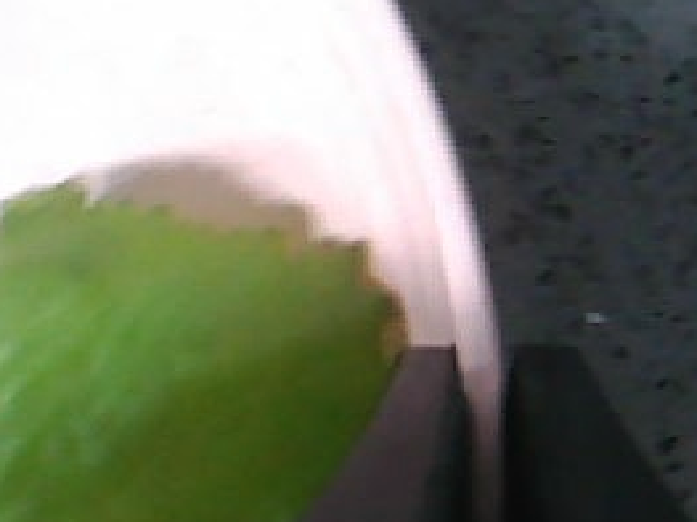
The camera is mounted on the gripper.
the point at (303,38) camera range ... 15.6 cm
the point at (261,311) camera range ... 14.8 cm
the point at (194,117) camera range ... 16.5 cm
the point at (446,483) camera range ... 9.6 cm
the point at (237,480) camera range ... 14.0 cm
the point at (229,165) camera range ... 16.2 cm
